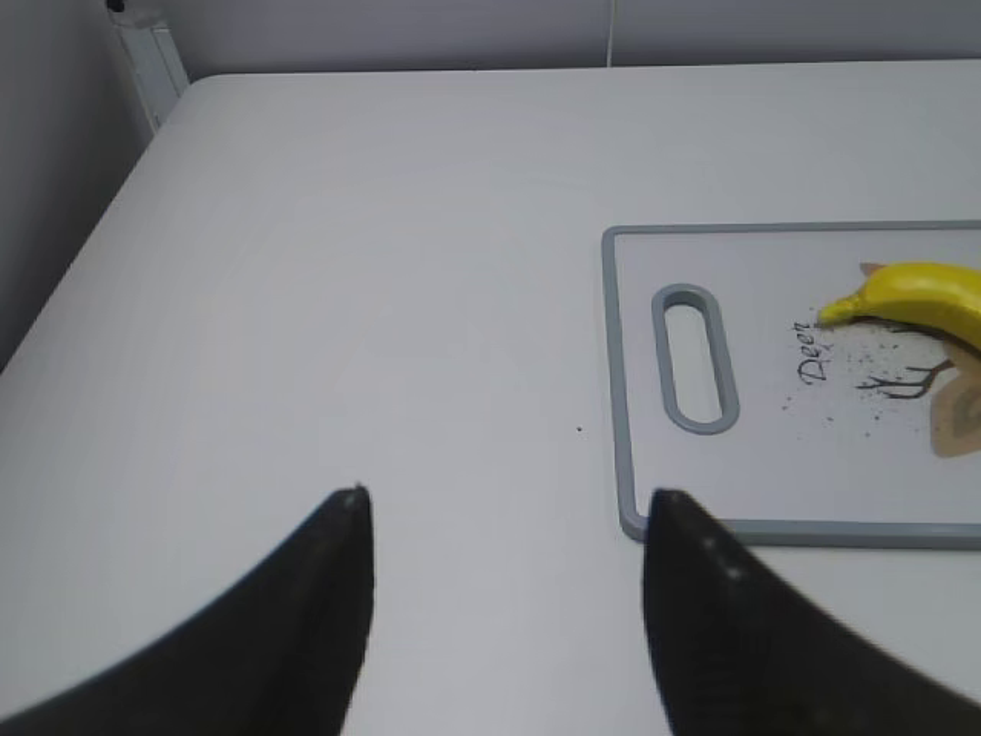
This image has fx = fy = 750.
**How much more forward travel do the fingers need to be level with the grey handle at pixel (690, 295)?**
35.0 cm

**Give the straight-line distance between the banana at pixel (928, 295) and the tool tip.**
38.7 cm

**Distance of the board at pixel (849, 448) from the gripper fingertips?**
32.4 cm

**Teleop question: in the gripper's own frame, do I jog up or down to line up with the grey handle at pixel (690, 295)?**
down

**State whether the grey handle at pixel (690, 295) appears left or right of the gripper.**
right

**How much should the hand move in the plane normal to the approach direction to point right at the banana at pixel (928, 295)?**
right by 23.6 cm / down by 4.8 cm

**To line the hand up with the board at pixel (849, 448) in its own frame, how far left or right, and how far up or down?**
right by 17.9 cm / down by 11.3 cm

